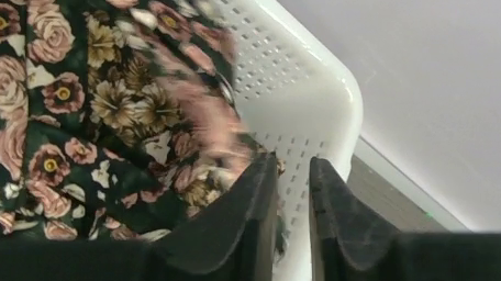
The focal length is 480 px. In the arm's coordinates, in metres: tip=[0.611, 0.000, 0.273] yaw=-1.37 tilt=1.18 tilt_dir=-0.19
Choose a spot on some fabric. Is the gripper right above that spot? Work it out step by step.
Fabric: pixel (41, 126)
Going straight down, the gripper lands at: (90, 172)
Offset right in the image ≈ -0.027 m
Offset up in the image ≈ 0.026 m
Image right, in the arm's axes = (cos(yaw), sin(yaw)) = (cos(-1.37), sin(-1.37)) = (0.199, -0.980)
Image up, in the arm's axes = (-sin(yaw), cos(yaw)) = (0.980, 0.199)
Move = offset right * image right + offset up * image up = -0.027 * (0.199, -0.980) + 0.026 * (0.980, 0.199) = (0.020, 0.032) m
Target = tip + move = (0.611, 0.000) + (0.020, 0.032) = (0.631, 0.032) m
Distance to move = sqrt(0.020^2 + 0.032^2) = 0.038 m
Lined up (within 0.02 m)? 0.038 >= 0.02, so no
